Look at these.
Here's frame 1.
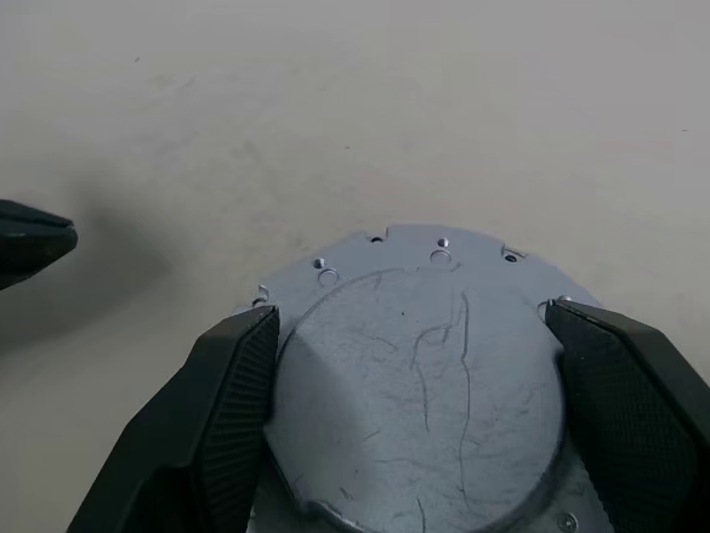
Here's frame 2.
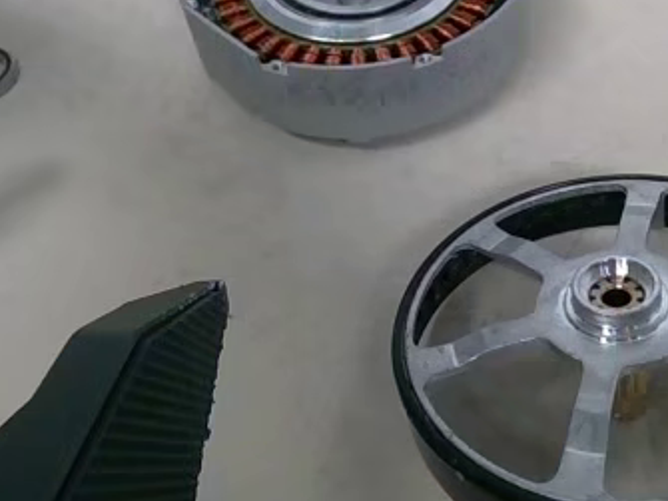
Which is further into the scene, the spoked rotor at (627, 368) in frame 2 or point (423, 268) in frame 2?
point (423, 268) in frame 2

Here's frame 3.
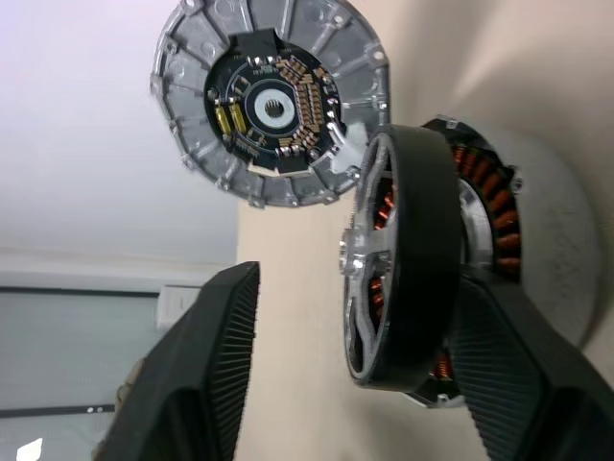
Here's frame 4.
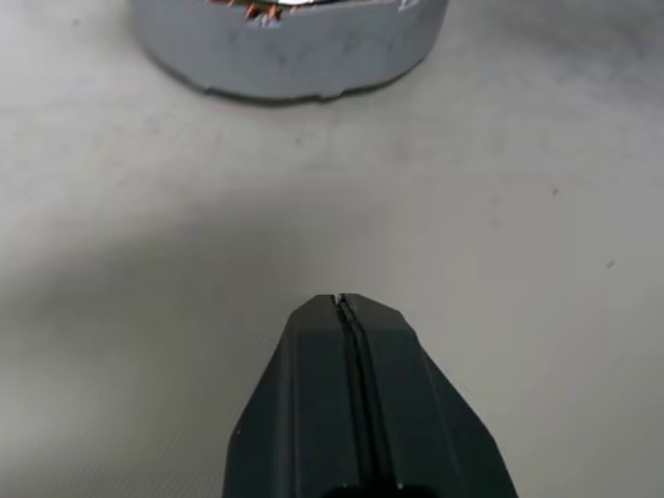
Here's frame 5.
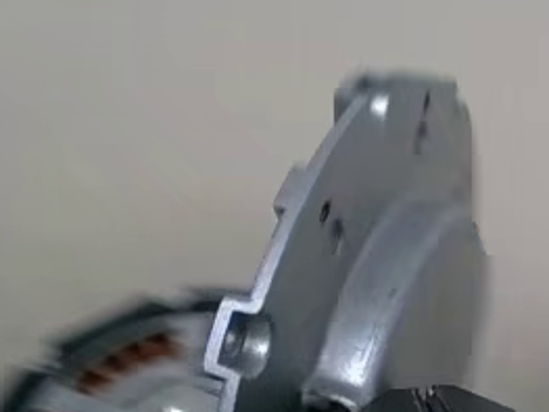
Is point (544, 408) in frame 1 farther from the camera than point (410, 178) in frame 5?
no

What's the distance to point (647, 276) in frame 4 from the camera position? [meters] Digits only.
0.126

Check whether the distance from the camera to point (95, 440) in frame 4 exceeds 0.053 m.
yes

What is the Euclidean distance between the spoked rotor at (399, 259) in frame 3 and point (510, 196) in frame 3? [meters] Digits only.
0.042

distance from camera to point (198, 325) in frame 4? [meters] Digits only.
0.109

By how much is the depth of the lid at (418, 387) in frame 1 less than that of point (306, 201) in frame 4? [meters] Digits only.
0.042

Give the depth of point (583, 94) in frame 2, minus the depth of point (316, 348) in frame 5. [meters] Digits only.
0.112

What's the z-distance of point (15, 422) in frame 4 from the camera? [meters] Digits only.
0.095

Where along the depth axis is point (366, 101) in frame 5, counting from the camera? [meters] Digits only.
0.100

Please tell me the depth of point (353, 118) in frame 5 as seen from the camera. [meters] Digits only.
0.097

